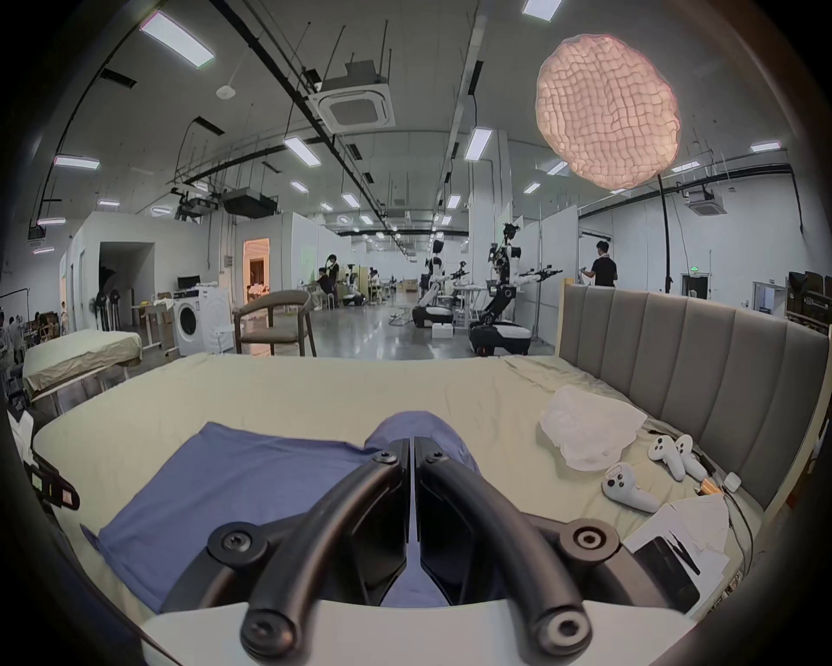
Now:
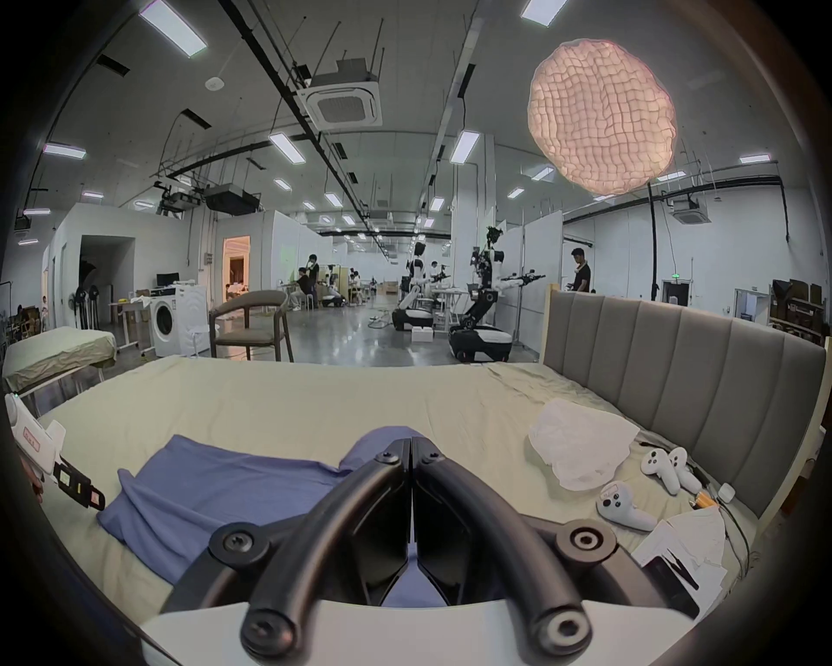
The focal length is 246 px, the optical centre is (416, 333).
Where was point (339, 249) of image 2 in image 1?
[357, 248]
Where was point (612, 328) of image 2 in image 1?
[623, 319]
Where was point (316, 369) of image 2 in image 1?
[338, 362]
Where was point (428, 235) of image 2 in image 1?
[446, 232]
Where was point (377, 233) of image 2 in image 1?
[395, 232]
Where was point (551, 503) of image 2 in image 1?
[559, 481]
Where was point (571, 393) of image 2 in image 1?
[584, 384]
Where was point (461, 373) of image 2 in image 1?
[478, 365]
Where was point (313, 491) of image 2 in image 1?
[340, 467]
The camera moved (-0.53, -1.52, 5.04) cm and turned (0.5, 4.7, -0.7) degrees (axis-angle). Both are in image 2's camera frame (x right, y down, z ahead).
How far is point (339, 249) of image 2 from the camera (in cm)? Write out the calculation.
Same point in image 1: (357, 248)
Lens distortion: small
With the camera's turn undone = (357, 248) rotated by (-0.5, -4.7, 0.7) degrees = (336, 248)
Disparity in x = 336 - 339 = -3 px, too small to triangulate
Depth ≈ 731.1 cm
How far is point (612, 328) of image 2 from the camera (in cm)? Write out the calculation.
Same point in image 1: (623, 319)
Lens distortion: too large to triangulate
Depth ≈ 64.0 cm
